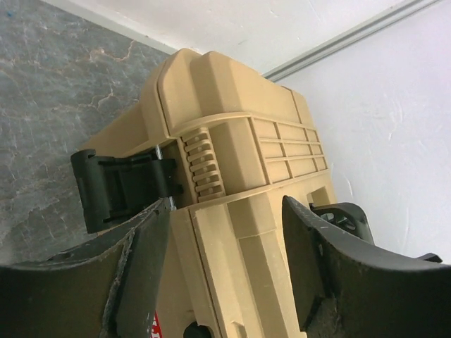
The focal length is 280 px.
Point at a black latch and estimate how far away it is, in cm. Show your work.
Pixel: (116, 186)
Opposite edges: (79, 193), (174, 172)
Apparent size = sqrt((174 - 79)**2 + (193 - 172)**2) = 97 px
Physical size ~ 6.8 cm
Distance = focal length * physical size / apparent size = 280 * 6.8 / 97 = 19.6 cm
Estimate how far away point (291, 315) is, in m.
0.19
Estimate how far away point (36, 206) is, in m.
0.27
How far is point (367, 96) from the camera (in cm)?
68.4
